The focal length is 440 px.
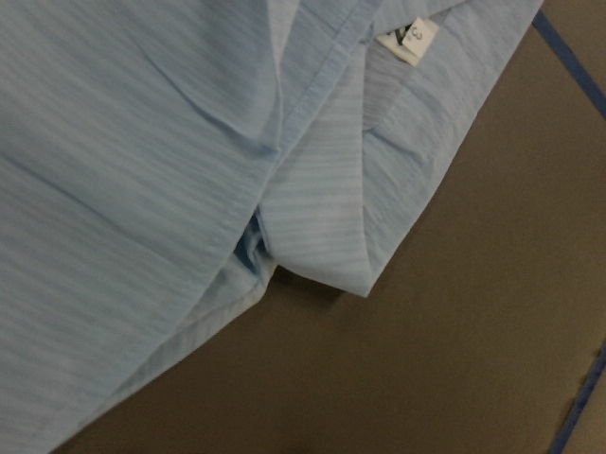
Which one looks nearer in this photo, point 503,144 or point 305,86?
point 305,86

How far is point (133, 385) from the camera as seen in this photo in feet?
0.509

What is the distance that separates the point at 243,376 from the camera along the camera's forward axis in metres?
0.171

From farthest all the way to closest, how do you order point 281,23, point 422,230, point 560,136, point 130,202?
1. point 560,136
2. point 422,230
3. point 281,23
4. point 130,202

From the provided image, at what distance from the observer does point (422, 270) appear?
0.202 metres

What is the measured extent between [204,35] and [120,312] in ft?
0.341

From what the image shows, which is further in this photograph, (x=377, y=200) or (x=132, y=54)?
(x=377, y=200)

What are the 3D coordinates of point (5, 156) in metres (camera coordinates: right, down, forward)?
(-0.092, -0.021, 0.134)

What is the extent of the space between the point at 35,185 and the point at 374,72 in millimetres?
137

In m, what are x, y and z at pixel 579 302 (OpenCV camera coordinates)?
(0.152, 0.042, 0.241)

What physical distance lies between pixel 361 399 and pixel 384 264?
0.198 feet

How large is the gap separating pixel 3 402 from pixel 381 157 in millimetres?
163

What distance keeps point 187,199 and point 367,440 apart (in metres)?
0.130

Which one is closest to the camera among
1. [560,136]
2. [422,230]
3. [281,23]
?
[281,23]

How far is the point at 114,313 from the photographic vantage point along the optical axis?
14.9 cm

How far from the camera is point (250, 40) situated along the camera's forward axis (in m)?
0.167

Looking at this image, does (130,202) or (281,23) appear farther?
(281,23)

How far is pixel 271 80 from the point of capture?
6.69 inches

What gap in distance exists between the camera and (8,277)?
0.138 m

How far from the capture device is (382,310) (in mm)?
194

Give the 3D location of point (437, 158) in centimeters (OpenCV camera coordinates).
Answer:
(6.1, -3.1, 20.1)

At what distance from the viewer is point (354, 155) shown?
0.183m

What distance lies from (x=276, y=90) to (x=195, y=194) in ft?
0.170
